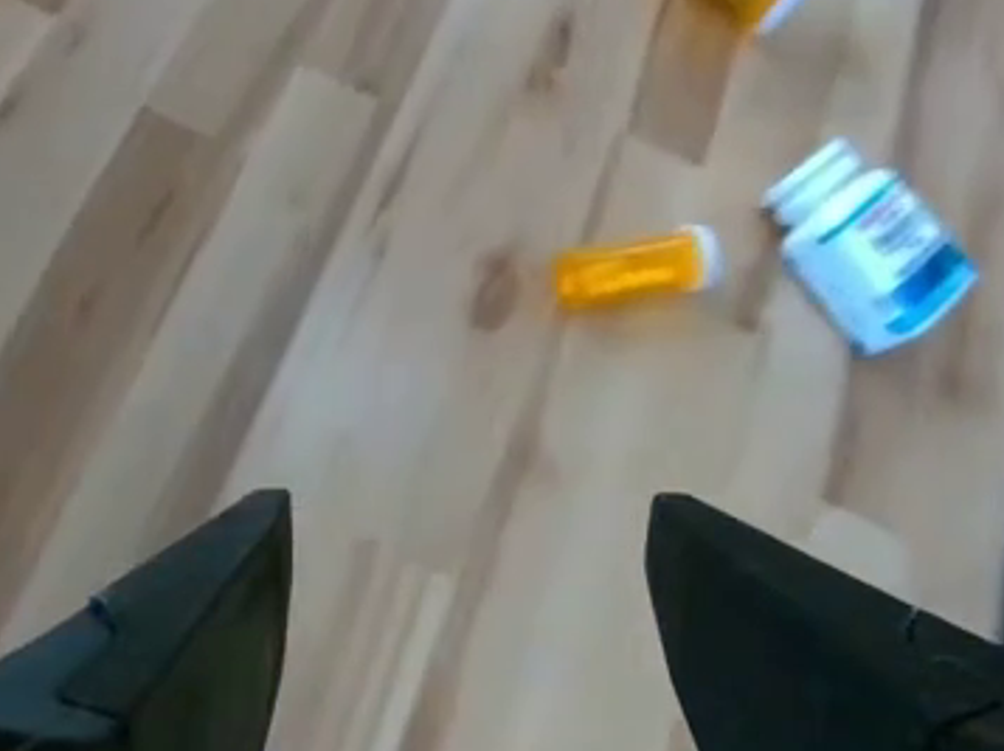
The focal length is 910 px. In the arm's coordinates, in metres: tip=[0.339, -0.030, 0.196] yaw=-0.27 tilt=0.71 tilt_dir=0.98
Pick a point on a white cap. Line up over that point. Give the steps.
White cap: pixel (828, 170)
Spot straight below the gripper: (275, 629)
Gap right in the image ≈ 0.216 m
Gap up in the image ≈ 0.183 m
Image right, in the arm's axes = (cos(yaw), sin(yaw)) = (cos(-0.27), sin(-0.27)) = (0.964, -0.267)
Image up, in the arm's axes = (-sin(yaw), cos(yaw)) = (0.267, 0.964)
Move = gap right × image right + gap up × image up = 0.216 × (0.964, -0.267) + 0.183 × (0.267, 0.964) = (0.257, 0.119) m
Goal = tip + move = (0.339, -0.030) + (0.257, 0.119) = (0.596, 0.089) m
Length of the move = √(0.257² + 0.119²) = 0.283 m
Lined up before the move (within 0.02 m)? 0.283 ≥ 0.02, so no
